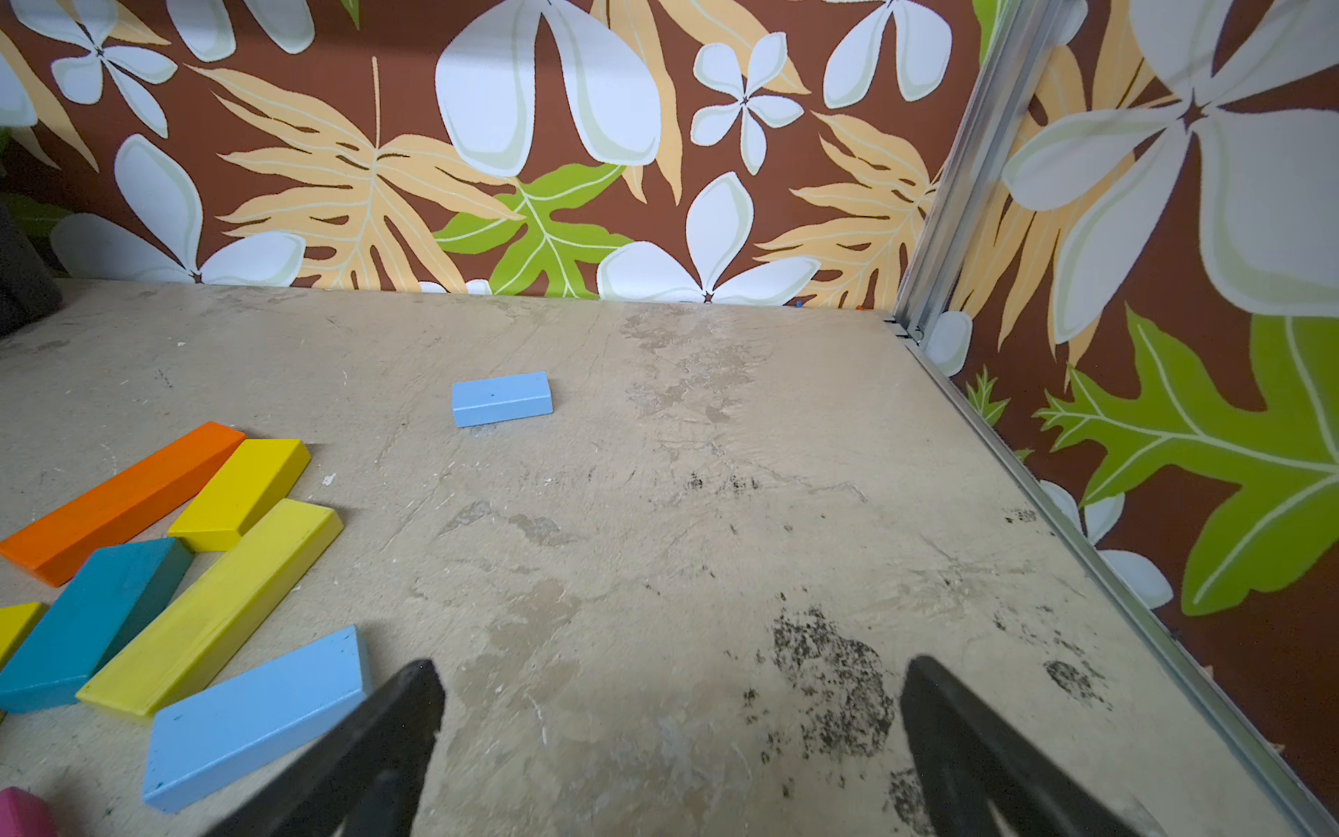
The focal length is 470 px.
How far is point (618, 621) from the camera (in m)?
0.212
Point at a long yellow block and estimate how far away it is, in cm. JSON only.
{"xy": [188, 643], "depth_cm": 18.2}
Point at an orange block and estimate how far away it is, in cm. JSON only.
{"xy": [118, 510], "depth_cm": 22.2}
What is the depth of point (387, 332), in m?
0.383
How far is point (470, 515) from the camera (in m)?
0.250
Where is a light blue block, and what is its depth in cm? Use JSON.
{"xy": [220, 734], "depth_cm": 16.1}
